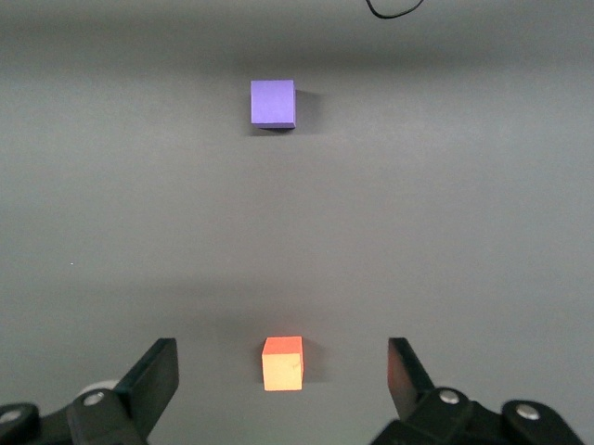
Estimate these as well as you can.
Prompt: How wide does the hand have to open to take the orange block at <283, 364>?
Response: 6.8 cm.

Prompt: What's the depth to the purple block at <274, 103>?
Response: 51.6 cm.

Prompt: How far into the scene is the orange block at <283, 364>, counting from the camera?
Response: 56.8 cm.

